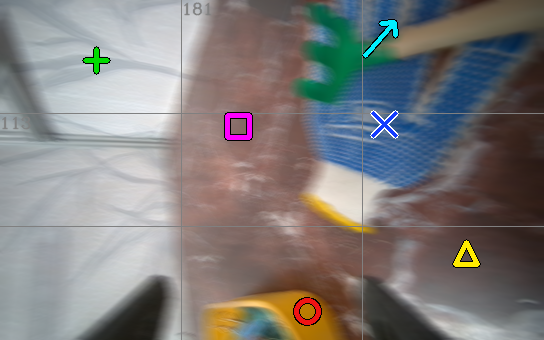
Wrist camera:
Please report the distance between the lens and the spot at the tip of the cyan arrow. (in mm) 158
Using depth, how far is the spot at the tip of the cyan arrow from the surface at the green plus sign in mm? 667
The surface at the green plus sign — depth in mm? 496
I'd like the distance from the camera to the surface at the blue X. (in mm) 166
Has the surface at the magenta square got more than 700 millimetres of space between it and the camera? No.
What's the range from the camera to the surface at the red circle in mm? 199
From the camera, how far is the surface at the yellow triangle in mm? 136
